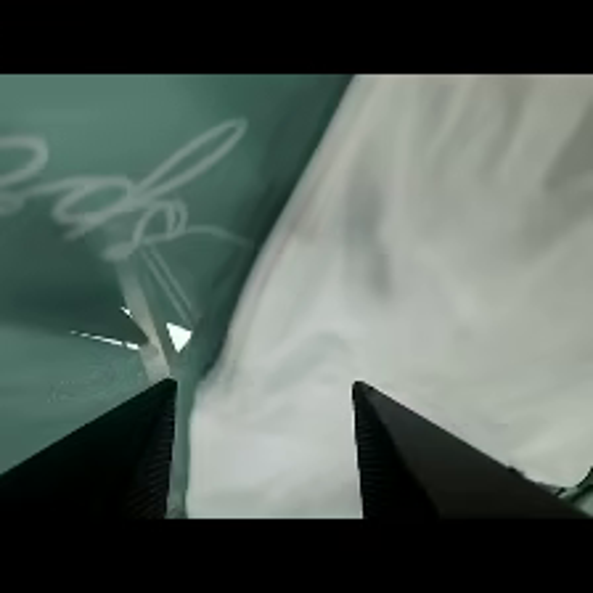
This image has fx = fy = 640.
Work out whether the point at <115, 149> or the point at <358, 244> is the more distant one.
Answer: the point at <358, 244>
Which one is deeper in the image, the point at <374, 215> or the point at <509, 361>?
Answer: the point at <509, 361>
Identify the one closer to the camera: the point at <223, 160> or the point at <228, 488>.
Answer: the point at <223, 160>
how far away is the point at <358, 244> from the point at <374, 215>
Give it in cm.
Answer: about 1.1 cm
I want to know how far the point at <393, 361> is from the camera. Give it in cm.
Answer: about 27.8 cm
